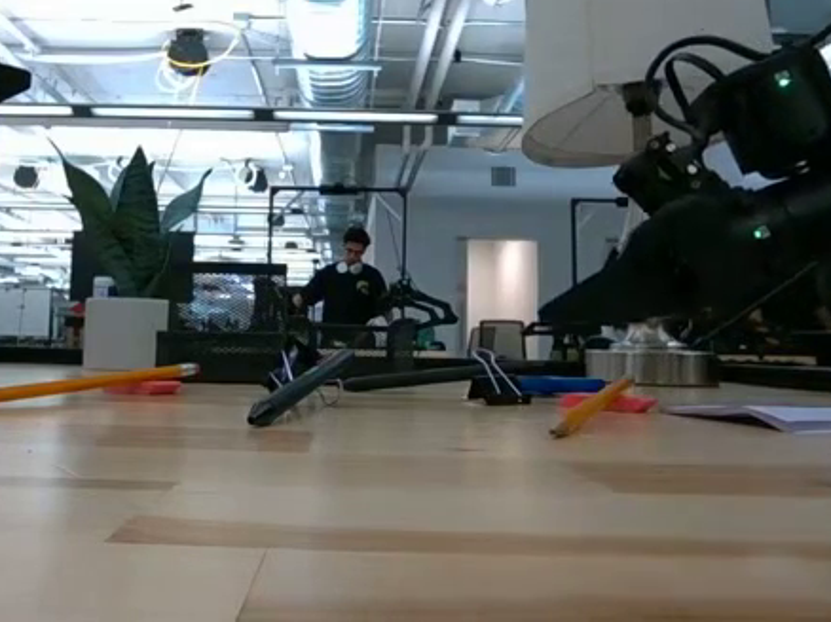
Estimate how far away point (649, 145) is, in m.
0.392
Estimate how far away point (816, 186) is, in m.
0.376
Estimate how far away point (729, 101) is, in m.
0.401
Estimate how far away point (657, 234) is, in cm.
42.9
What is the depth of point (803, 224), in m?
0.373
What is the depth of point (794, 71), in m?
0.383
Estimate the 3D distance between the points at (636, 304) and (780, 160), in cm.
13.5
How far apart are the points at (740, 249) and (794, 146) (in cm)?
11.0
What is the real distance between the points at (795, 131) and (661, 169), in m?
0.081
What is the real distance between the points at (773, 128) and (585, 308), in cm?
16.0
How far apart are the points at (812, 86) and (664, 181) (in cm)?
10.4
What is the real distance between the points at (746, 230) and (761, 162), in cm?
6.0
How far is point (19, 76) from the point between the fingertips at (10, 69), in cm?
1.5
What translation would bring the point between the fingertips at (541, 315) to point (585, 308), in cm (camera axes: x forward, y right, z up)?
-3.6, 1.6, 0.7
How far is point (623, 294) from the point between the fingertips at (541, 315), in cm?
5.9
